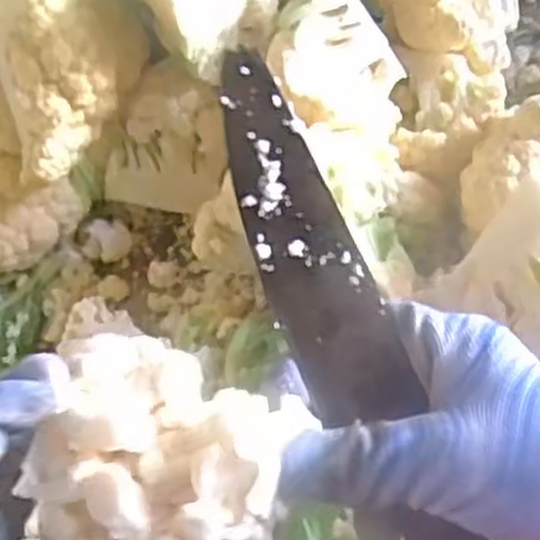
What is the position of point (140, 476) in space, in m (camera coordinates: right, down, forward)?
(-0.039, 0.064, 0.263)

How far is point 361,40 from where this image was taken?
1.529 feet

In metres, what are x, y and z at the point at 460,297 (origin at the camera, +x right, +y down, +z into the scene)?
(0.098, 0.014, 0.420)

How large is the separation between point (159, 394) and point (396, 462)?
0.079 meters

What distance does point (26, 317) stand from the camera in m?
0.510

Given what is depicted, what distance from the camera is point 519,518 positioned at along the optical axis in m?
0.238

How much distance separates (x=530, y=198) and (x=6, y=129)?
283 millimetres

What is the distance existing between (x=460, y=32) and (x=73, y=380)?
318 millimetres

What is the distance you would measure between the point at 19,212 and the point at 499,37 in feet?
0.987

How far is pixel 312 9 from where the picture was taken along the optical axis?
1.468 ft

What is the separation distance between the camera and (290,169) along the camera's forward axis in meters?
0.271

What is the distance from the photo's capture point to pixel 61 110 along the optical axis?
441 millimetres

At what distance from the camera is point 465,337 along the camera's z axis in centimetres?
26.7

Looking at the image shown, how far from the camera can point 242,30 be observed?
47.1 centimetres

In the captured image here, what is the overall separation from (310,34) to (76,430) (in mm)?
267

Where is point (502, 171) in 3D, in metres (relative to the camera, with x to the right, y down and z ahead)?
(0.121, -0.051, 0.426)

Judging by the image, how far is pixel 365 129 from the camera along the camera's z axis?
1.555ft
